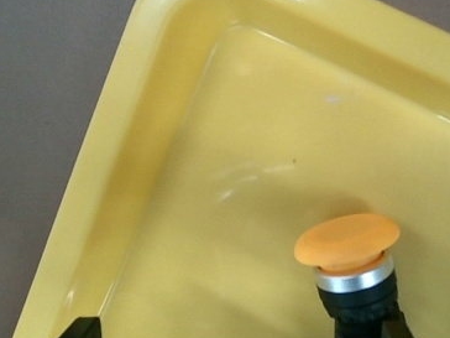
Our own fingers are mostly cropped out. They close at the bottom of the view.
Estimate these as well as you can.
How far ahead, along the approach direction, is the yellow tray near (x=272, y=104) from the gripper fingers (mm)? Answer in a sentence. For the fingertips to be even with the yellow tray near (x=272, y=104), the arm must advance 35 millimeters.
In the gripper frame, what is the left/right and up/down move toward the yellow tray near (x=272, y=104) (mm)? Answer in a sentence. It's 9 millimeters to the right and 77 millimeters up in the gripper's frame.
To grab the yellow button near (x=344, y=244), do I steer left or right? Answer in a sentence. With respect to the fingers, the yellow button near (x=344, y=244) is located on the right.
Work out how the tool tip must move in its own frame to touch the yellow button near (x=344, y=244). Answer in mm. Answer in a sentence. Move the gripper 35 millimeters to the right, 26 millimeters up and 13 millimeters forward.
